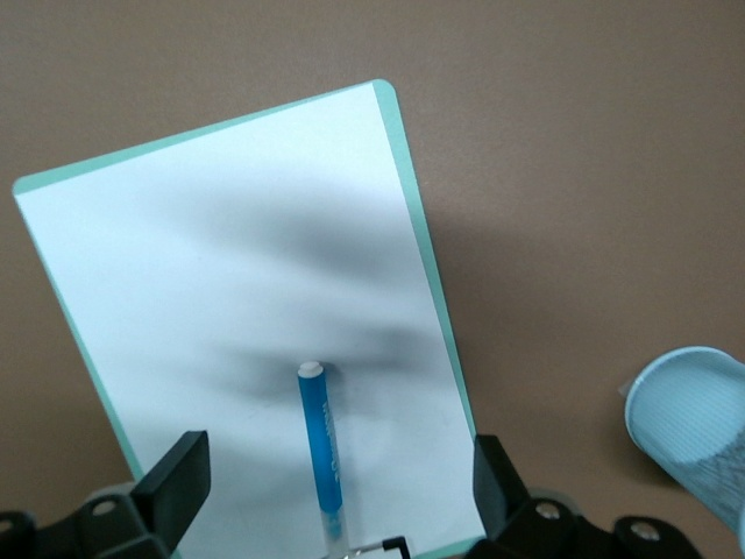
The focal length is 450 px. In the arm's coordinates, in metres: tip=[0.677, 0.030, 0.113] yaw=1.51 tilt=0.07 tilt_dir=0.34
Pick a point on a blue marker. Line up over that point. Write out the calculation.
Blue marker: pixel (311, 377)
Spot straight below the gripper: (351, 346)
Gap right in the picture ≈ -0.023 m
Gap up in the picture ≈ -0.014 m
Picture right, in the arm's axes = (cos(yaw), sin(yaw)) = (cos(1.51), sin(1.51)) = (0.061, 0.998)
Picture up, in the arm's axes = (-sin(yaw), cos(yaw)) = (-0.998, 0.061)
Move = gap right × picture right + gap up × picture up = -0.023 × (0.061, 0.998) + (-0.014) × (-0.998, 0.061) = (0.013, -0.024) m
Goal = tip + move = (0.677, 0.030) + (0.013, -0.024) = (0.690, 0.006) m
Length of the move = √(0.013² + (-0.024)²) = 0.027 m
Lined up already (within 0.02 m)? 0.027 ≥ 0.02, so no
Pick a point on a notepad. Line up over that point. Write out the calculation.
Notepad: pixel (224, 255)
Spot straight below the gripper: (351, 346)
Gap right in the picture ≈ -0.073 m
Gap up in the picture ≈ 0.058 m
Picture right, in the arm's axes = (cos(yaw), sin(yaw)) = (cos(1.51), sin(1.51)) = (0.061, 0.998)
Picture up, in the arm's axes = (-sin(yaw), cos(yaw)) = (-0.998, 0.061)
Move = gap right × picture right + gap up × picture up = -0.073 × (0.061, 0.998) + 0.058 × (-0.998, 0.061) = (-0.062, -0.069) m
Goal = tip + move = (0.677, 0.030) + (-0.062, -0.069) = (0.615, -0.039) m
Length of the move = √((-0.062)² + (-0.069)²) = 0.093 m
Lined up already (within 0.02 m)? 0.093 ≥ 0.02, so no
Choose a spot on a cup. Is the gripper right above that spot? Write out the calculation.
Cup: pixel (687, 398)
Spot straight below the gripper: (351, 346)
Gap right in the picture ≈ 0.188 m
Gap up in the picture ≈ -0.023 m
Picture right, in the arm's axes = (cos(yaw), sin(yaw)) = (cos(1.51), sin(1.51)) = (0.061, 0.998)
Picture up, in the arm's axes = (-sin(yaw), cos(yaw)) = (-0.998, 0.061)
Move = gap right × picture right + gap up × picture up = 0.188 × (0.061, 0.998) + (-0.023) × (-0.998, 0.061) = (0.034, 0.186) m
Goal = tip + move = (0.677, 0.030) + (0.034, 0.186) = (0.711, 0.216) m
Length of the move = √(0.034² + 0.186²) = 0.189 m
Lined up (within 0.02 m)? 0.189 ≥ 0.02, so no
